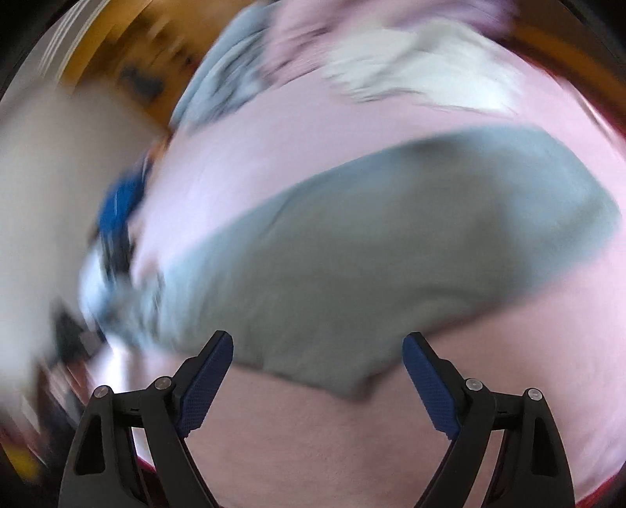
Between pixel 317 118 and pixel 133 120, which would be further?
pixel 133 120

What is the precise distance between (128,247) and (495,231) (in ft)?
2.661

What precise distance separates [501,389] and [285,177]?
33.1 centimetres

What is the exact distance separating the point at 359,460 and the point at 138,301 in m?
0.513

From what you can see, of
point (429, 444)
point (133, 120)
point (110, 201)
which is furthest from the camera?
point (133, 120)

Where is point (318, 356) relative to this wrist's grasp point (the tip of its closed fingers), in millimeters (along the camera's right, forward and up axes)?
(2, 52, -32)

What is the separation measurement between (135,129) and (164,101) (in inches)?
19.77

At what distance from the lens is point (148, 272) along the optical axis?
0.450 metres

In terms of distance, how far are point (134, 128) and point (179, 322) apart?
8.886 ft

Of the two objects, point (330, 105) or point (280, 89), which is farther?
point (280, 89)

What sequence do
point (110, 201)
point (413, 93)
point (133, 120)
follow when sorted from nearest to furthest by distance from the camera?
point (413, 93) < point (110, 201) < point (133, 120)

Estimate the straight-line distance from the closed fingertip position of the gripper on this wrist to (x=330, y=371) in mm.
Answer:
60

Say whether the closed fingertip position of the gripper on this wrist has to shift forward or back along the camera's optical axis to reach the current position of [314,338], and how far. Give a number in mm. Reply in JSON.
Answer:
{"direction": "forward", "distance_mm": 60}

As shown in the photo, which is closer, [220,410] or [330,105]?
[220,410]

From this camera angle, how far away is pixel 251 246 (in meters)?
0.276

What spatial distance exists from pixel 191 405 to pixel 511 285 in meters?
0.194

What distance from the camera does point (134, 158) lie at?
1.783 metres

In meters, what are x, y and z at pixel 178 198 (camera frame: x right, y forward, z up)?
(-0.353, 0.540, 0.182)

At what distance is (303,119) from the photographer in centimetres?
37.1

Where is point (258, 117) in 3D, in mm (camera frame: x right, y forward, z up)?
(-137, 498, 368)

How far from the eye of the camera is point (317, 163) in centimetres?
29.2

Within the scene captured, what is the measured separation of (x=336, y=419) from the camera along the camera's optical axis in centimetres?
15.4

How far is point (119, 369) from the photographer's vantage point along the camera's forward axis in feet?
1.284

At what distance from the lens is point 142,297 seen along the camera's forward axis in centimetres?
41.8

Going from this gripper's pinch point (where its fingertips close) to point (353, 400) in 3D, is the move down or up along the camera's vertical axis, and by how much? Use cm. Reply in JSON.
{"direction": "down", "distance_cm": 5.8}

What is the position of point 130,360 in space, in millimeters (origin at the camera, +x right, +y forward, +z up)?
(-380, 367, -191)

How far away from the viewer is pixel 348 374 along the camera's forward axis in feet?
0.538
